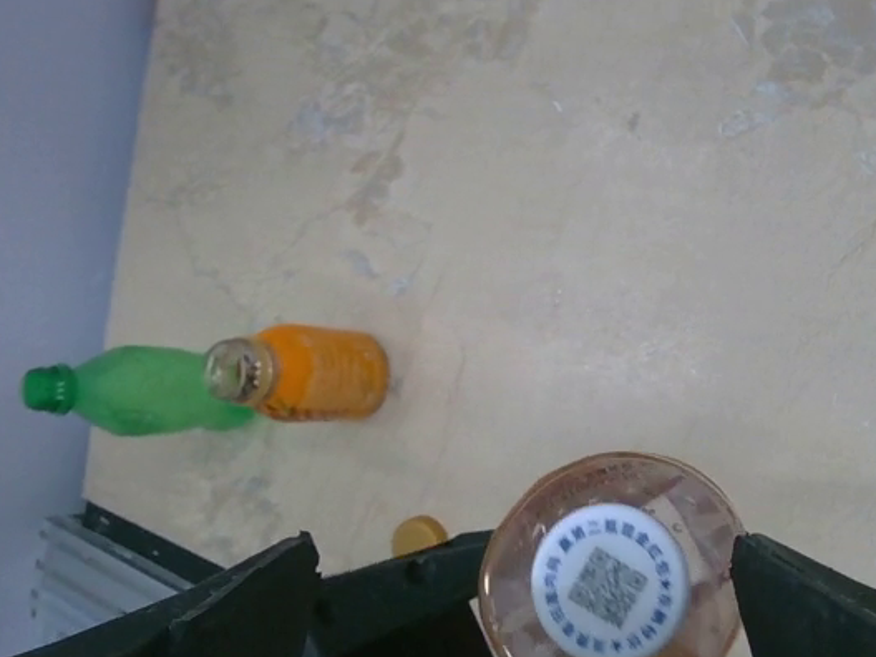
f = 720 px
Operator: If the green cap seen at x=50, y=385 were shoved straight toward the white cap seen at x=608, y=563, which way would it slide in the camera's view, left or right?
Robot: right
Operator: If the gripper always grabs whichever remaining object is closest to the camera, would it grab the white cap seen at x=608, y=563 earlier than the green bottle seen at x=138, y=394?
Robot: yes
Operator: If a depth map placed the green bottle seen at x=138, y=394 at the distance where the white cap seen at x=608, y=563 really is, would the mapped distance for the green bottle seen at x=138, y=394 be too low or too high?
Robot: too low
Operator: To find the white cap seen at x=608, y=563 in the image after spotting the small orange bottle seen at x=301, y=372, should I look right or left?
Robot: right
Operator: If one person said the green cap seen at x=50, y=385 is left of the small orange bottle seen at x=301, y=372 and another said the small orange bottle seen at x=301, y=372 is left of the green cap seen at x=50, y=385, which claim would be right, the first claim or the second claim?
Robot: the first claim
